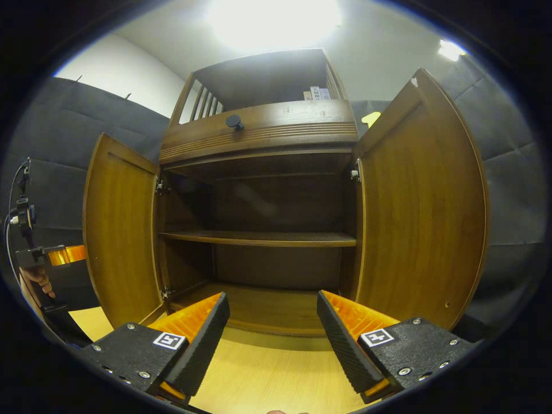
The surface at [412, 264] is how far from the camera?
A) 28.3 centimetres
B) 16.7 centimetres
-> B
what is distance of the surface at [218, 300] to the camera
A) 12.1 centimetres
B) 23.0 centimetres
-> A
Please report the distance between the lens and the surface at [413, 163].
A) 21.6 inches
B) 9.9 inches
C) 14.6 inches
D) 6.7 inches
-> D
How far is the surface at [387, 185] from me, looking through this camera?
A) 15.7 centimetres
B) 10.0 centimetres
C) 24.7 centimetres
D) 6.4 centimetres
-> C
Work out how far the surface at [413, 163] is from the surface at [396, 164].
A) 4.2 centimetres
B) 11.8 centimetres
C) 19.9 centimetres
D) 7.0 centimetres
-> A
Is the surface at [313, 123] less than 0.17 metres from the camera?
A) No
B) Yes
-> A
